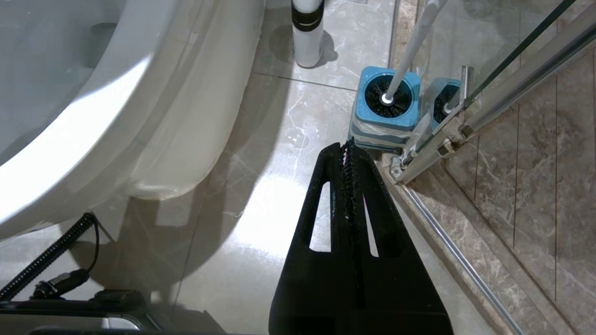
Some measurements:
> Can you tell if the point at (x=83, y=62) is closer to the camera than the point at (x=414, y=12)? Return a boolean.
true
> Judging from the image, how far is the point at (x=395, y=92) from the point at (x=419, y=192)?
188 millimetres
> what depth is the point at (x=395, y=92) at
533 millimetres
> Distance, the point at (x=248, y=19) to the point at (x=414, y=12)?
349 millimetres
